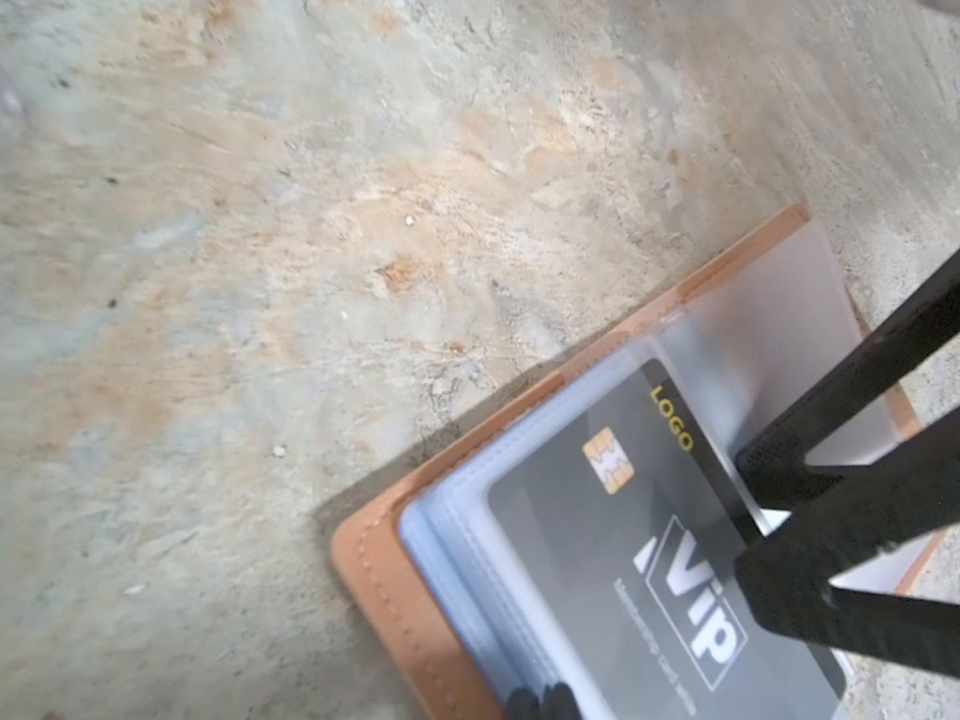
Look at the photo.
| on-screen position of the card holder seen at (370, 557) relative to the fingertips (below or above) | above |
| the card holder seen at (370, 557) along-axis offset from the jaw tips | 0.012 m |
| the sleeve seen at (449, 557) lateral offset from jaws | left 0.016 m |
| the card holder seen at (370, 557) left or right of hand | left |
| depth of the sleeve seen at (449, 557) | 0.098 m |
